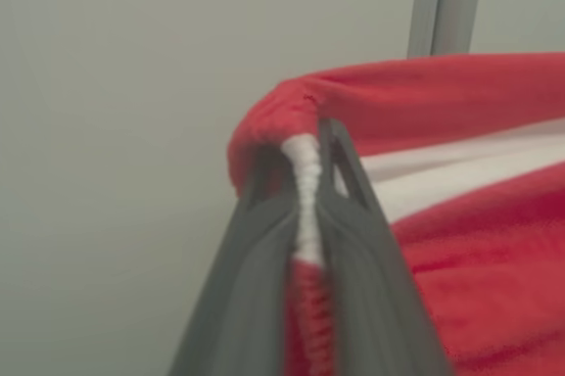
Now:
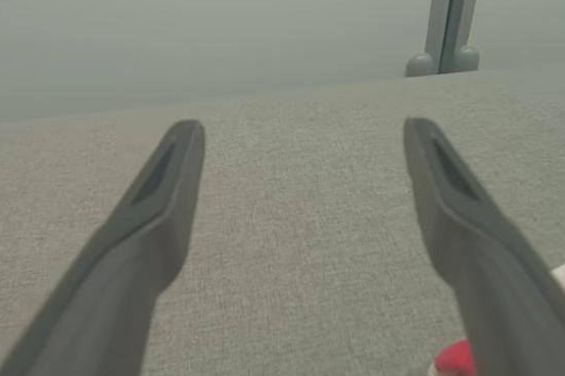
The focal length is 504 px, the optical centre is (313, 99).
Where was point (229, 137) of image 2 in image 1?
out of view
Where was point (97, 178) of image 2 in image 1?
out of view
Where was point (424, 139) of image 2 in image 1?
moved
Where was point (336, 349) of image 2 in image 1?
out of view
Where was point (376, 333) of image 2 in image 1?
out of view
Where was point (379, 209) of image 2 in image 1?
out of view
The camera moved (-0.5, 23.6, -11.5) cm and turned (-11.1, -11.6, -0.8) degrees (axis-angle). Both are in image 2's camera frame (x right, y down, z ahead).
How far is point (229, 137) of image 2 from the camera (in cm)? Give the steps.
In image 1: out of view, so can't triangulate
Depth ≈ 34.2 cm
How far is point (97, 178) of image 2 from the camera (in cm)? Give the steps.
In image 1: out of view, so can't triangulate
Depth ≈ 30.3 cm
